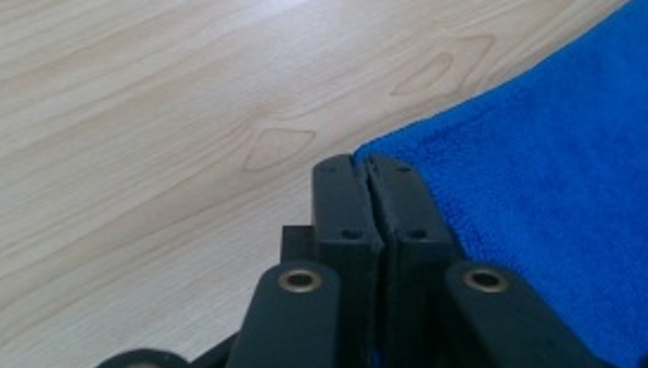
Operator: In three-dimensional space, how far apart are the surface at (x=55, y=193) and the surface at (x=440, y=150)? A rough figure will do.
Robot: ~14 cm
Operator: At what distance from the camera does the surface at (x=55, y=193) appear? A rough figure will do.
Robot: ~17 cm
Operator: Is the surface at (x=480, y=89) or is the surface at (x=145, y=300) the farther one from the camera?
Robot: the surface at (x=480, y=89)
